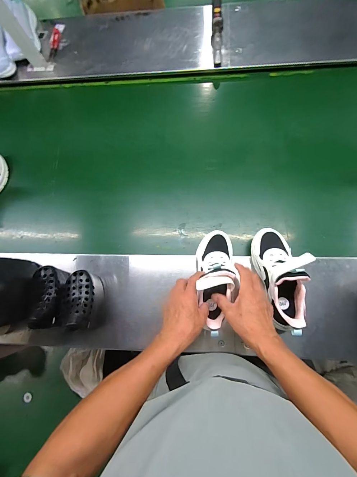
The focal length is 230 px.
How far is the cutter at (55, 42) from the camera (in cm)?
76.2
